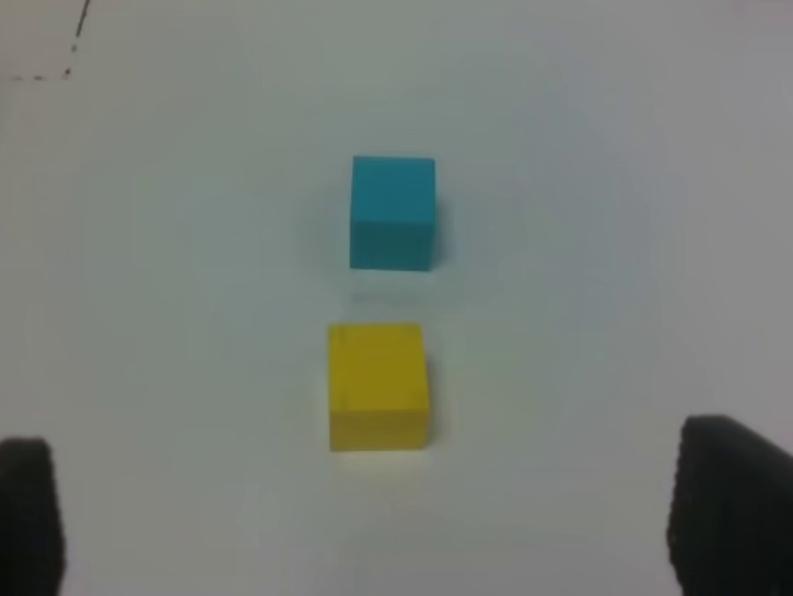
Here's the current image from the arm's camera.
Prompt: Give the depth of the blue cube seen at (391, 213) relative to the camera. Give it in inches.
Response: The depth is 16.1 in.

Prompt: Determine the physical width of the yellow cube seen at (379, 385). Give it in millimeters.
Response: Somewhere near 40 mm.

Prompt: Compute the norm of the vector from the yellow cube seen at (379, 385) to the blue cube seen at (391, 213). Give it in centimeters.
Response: Best guess: 8.9 cm.

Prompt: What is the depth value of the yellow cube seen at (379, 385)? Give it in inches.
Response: Somewhere near 14.1 in.

